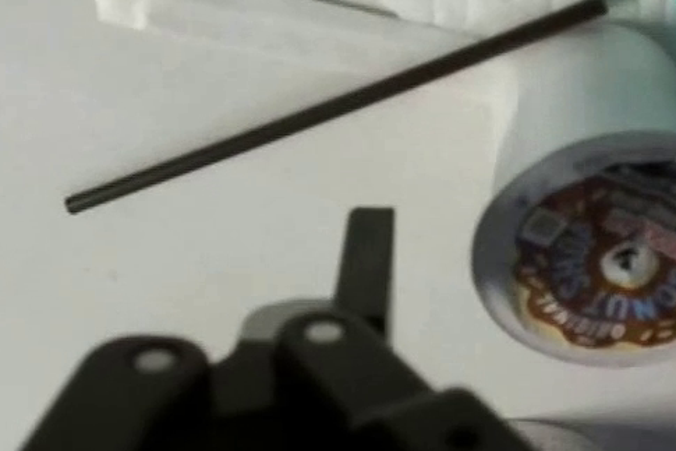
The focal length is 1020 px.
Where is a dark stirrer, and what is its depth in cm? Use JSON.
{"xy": [570, 16], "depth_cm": 18.7}
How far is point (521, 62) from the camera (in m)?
0.194
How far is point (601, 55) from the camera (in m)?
0.186
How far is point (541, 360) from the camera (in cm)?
25.3
